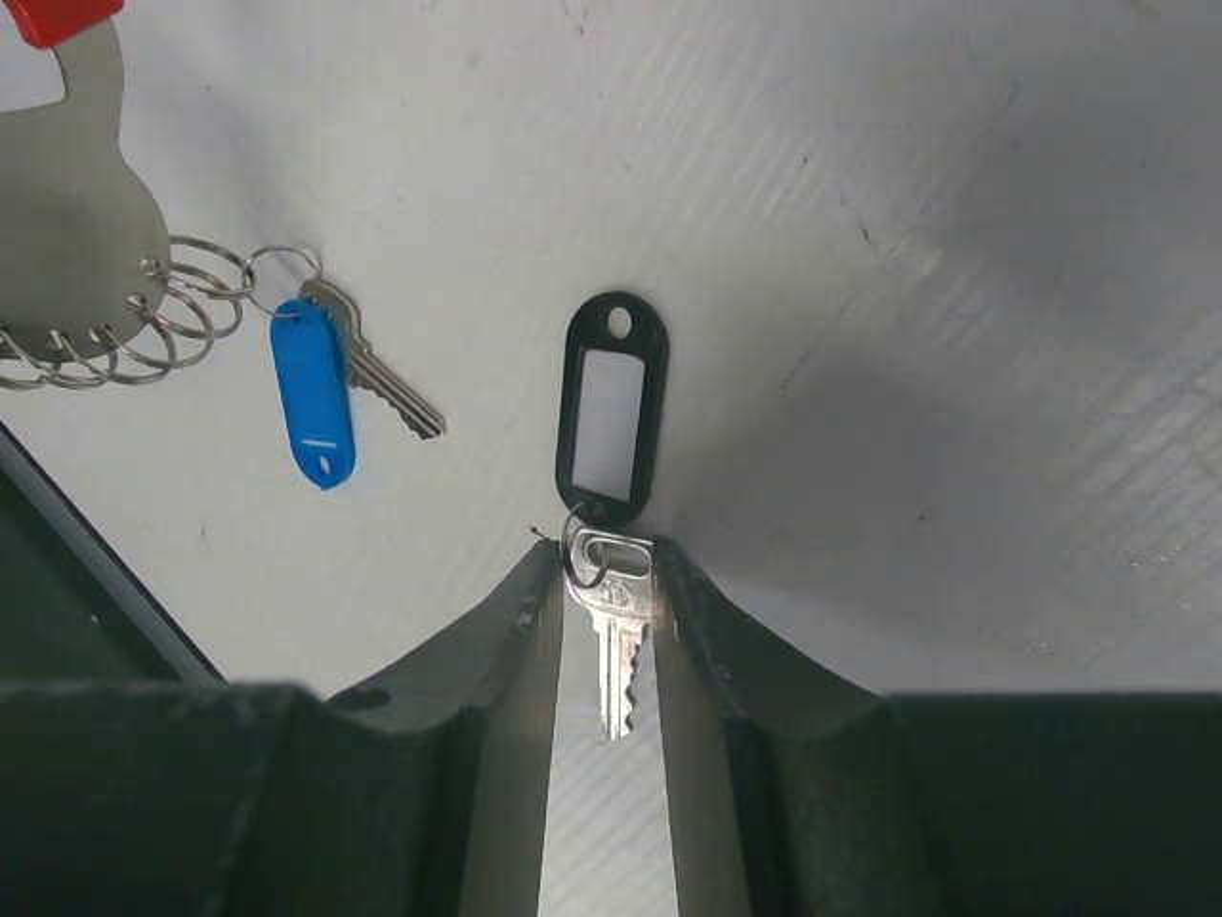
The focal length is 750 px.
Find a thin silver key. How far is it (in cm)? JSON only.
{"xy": [371, 373], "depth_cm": 18.1}
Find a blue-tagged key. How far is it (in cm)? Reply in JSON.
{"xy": [312, 367], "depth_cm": 18.6}
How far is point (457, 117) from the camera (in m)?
0.155
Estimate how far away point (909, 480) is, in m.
0.129
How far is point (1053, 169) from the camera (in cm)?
10.9
